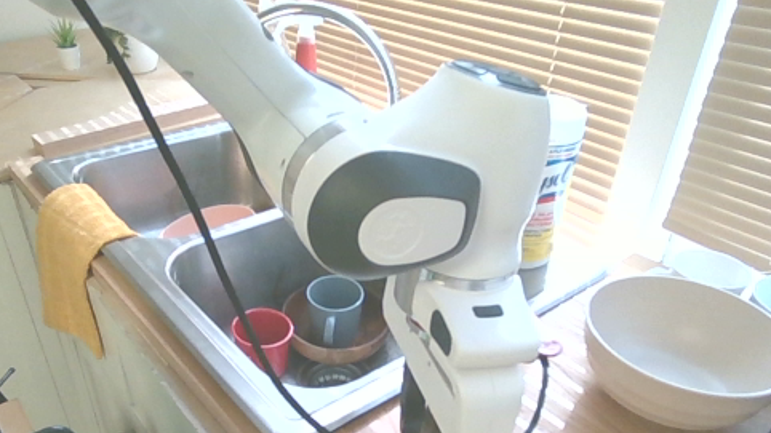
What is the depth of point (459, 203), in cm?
37.4
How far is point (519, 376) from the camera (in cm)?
43.1
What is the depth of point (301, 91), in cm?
43.6
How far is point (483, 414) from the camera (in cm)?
43.0
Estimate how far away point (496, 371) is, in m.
0.430
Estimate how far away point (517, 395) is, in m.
0.431
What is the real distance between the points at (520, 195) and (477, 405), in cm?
14.1
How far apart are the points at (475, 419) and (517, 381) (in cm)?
3.8
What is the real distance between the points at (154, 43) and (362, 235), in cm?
16.8
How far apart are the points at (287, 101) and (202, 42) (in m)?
0.072
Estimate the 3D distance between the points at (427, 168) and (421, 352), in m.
0.192
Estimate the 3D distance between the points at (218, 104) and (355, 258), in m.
0.147
